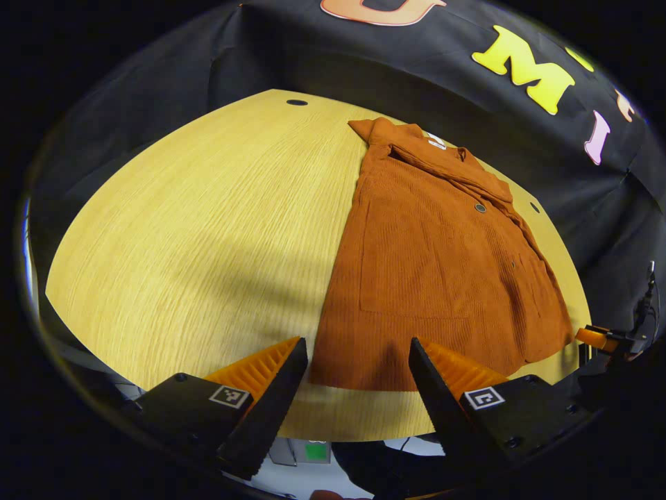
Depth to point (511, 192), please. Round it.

~49cm

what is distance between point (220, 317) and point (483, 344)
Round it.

~23cm

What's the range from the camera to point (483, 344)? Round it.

~16cm

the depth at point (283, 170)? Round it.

~24cm

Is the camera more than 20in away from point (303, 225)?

no

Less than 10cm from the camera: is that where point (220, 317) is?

no

